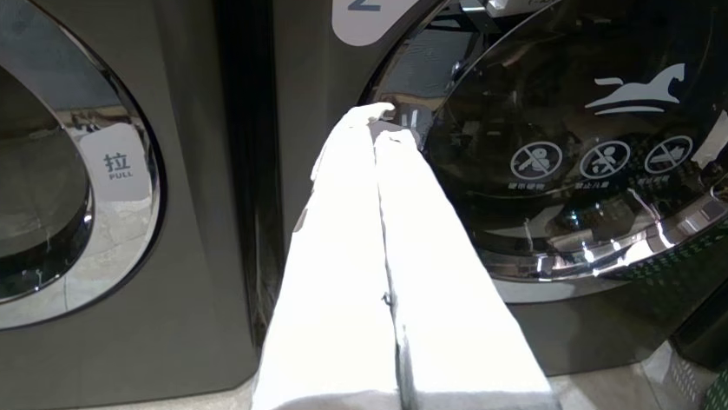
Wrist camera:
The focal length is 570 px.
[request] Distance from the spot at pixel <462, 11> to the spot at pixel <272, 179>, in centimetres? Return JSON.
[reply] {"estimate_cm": 30.1}
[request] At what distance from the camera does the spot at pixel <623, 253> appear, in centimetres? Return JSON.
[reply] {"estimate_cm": 75.8}
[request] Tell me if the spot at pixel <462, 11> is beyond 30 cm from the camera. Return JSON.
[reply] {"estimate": true}
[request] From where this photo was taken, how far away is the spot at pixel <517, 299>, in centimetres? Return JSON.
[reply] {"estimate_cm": 79.8}
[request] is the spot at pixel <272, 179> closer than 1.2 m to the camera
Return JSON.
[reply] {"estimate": true}
